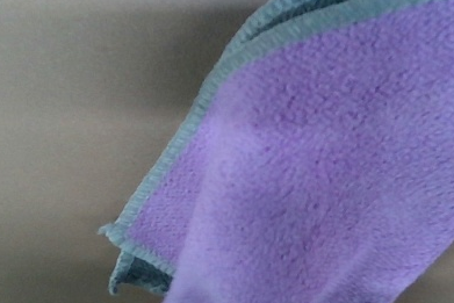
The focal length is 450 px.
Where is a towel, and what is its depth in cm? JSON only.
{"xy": [328, 163], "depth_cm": 12.1}
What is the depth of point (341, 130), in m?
0.119
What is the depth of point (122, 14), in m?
0.140
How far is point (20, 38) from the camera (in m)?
0.148
